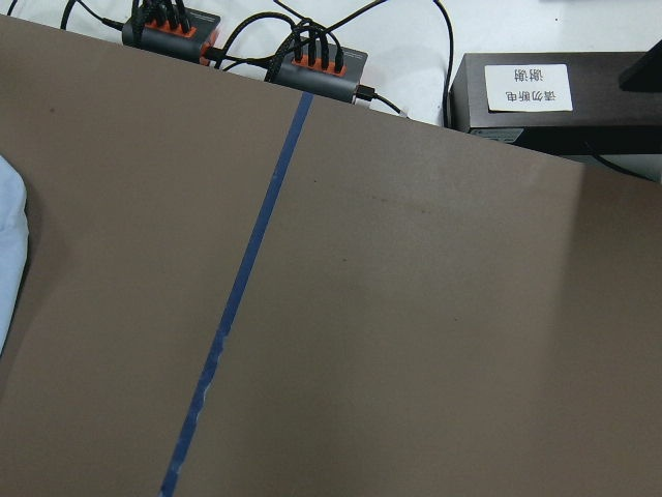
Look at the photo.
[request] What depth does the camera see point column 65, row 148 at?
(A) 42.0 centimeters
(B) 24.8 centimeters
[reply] A
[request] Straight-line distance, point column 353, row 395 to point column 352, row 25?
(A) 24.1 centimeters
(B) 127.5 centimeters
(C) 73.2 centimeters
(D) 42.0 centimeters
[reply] D
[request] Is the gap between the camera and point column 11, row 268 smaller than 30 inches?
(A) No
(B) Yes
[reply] B
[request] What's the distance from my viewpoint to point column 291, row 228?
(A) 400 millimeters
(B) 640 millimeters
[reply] A
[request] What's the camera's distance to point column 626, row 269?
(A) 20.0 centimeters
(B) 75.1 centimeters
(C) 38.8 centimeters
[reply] C
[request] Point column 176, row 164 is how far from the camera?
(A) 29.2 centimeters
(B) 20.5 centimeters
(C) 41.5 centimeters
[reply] C
